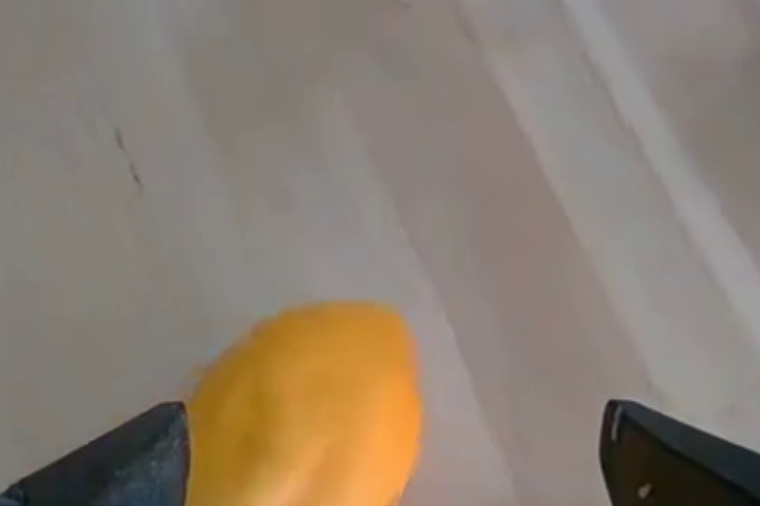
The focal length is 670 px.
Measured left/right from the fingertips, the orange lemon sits 1.7 cm left.
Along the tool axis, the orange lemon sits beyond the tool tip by 2.5 cm.
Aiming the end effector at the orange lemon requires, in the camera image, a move down.
